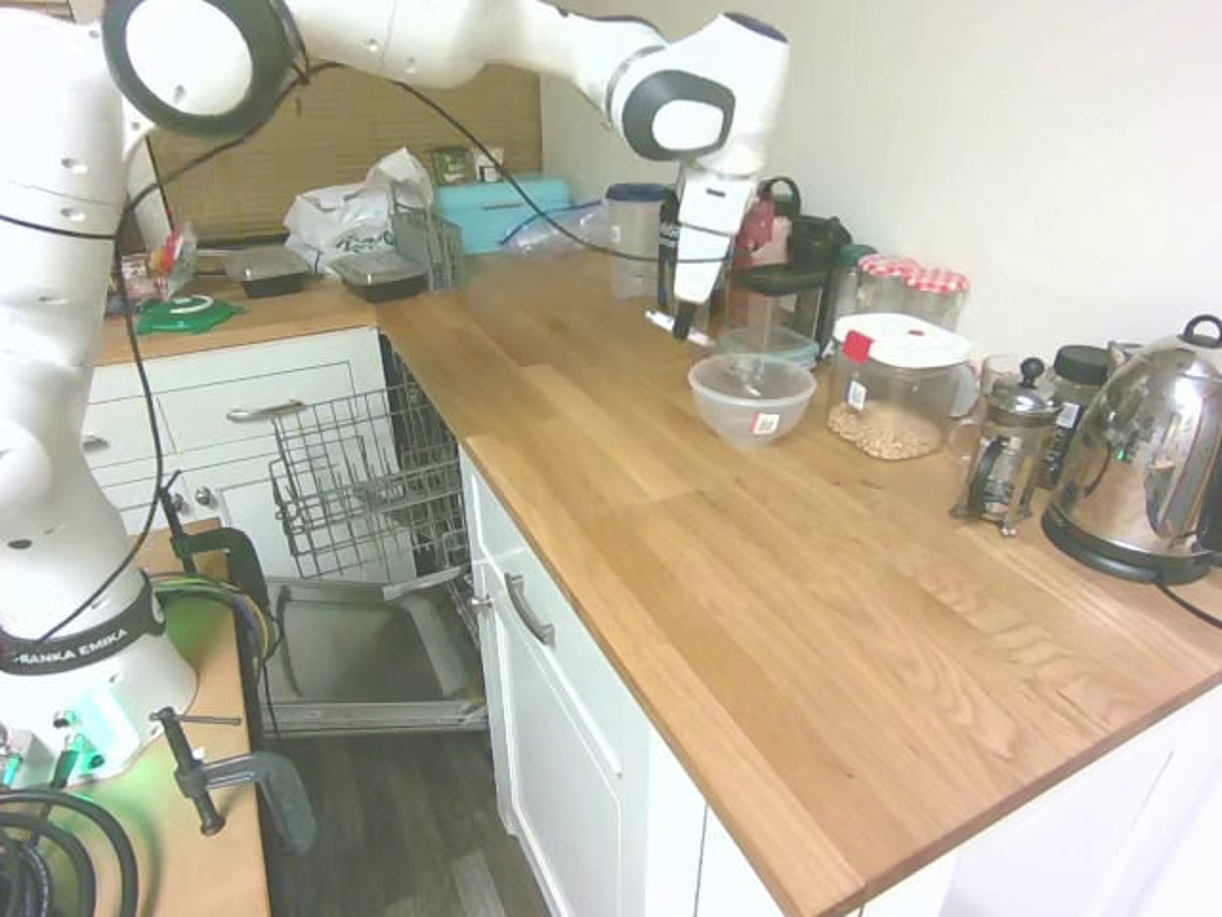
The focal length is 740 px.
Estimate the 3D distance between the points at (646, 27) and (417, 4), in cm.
28.4
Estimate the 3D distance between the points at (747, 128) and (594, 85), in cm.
16.4
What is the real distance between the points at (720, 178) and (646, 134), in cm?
10.7
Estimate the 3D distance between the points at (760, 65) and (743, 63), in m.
0.017
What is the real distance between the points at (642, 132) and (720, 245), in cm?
13.8
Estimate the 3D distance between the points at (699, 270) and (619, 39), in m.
0.239
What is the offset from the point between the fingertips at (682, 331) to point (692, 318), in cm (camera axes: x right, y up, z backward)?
0.9, 1.2, 2.8
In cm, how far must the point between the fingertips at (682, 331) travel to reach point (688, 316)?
3.3
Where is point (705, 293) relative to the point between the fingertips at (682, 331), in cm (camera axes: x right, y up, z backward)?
1.0, 1.5, 15.1
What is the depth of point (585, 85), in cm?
77.0
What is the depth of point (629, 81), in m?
0.695
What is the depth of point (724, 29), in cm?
69.2
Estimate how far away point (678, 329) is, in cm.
93.4
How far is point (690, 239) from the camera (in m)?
0.768
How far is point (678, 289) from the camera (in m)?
0.796
